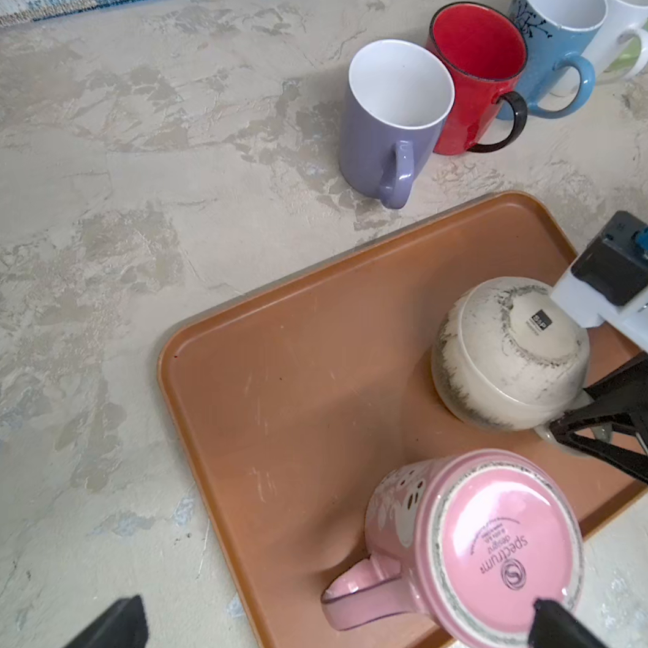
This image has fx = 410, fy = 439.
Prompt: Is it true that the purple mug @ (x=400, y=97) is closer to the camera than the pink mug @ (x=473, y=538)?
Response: No

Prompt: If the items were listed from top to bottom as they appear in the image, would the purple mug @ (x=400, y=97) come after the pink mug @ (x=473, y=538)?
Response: No

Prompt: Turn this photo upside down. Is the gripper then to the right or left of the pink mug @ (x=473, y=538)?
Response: Right

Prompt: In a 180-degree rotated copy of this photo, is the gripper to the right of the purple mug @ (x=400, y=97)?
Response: Yes

